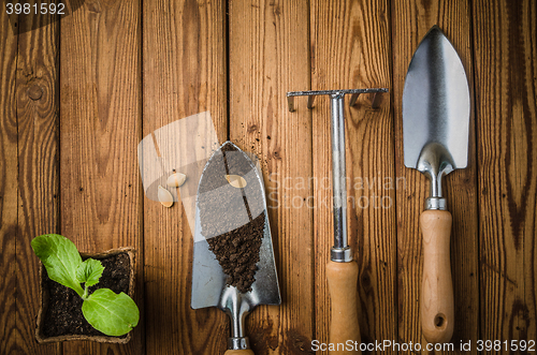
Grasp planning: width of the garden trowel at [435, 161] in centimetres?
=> ~5.4 cm
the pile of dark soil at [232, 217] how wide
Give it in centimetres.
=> ~5.9 cm
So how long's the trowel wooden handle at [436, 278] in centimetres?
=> ~11.1 cm
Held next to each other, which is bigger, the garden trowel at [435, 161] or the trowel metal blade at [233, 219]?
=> the garden trowel
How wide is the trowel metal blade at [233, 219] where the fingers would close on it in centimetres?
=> ~6.8 cm
